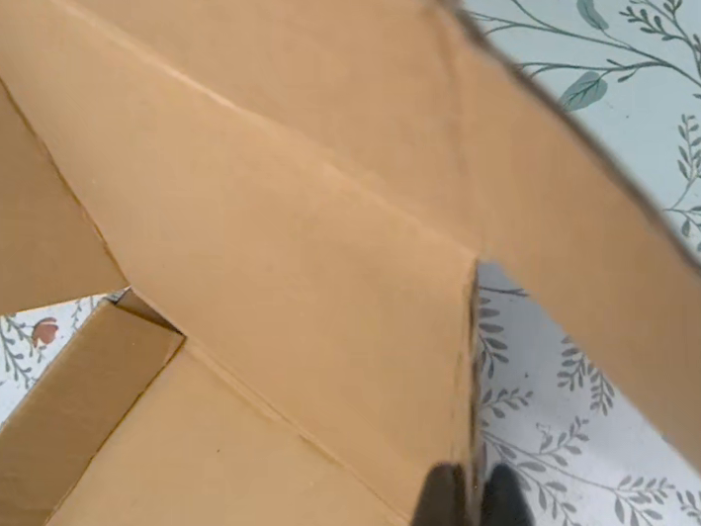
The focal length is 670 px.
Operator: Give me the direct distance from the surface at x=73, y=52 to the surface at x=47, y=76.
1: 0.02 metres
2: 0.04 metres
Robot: 1
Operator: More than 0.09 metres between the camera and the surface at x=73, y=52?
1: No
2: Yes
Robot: 2
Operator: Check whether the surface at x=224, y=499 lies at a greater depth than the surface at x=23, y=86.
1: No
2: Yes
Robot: 2
